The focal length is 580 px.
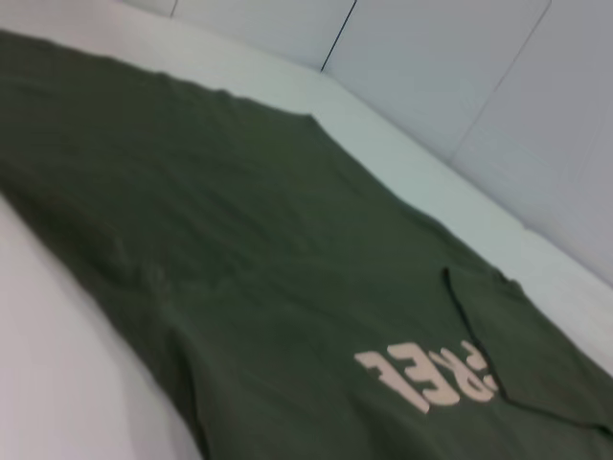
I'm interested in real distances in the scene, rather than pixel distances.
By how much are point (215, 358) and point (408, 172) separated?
62.8 cm

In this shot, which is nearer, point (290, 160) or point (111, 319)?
point (111, 319)

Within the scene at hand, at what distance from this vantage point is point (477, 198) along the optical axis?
95.0 centimetres

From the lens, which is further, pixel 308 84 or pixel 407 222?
pixel 308 84

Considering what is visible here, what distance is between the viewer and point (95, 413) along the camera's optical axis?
255mm

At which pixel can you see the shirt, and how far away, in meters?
(240, 241), 0.445 meters

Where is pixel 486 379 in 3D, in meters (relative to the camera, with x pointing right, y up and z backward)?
(0.139, -0.109, -0.441)

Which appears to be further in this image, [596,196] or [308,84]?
[308,84]

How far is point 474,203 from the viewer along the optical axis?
0.92m

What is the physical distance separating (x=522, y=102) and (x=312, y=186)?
0.53 m

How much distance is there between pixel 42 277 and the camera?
0.31m

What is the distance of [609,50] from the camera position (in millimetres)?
891

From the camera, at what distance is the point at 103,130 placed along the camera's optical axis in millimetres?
502

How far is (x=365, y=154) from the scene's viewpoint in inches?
33.54

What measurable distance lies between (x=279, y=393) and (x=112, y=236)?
12.7 cm

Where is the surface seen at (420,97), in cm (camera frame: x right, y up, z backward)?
(23.0, 26.1, -112.0)

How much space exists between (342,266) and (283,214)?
7.8cm

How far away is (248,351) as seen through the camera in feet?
1.09
